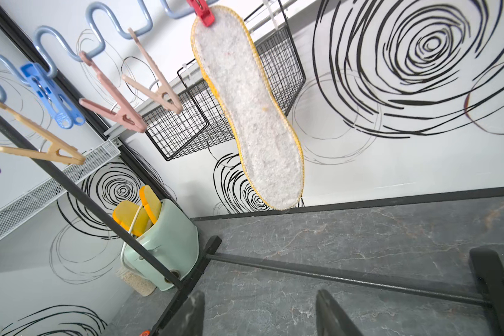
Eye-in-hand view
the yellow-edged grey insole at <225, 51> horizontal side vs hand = left
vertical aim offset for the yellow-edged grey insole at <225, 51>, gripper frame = up 10.3 cm
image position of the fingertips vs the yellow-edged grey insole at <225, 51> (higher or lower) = lower
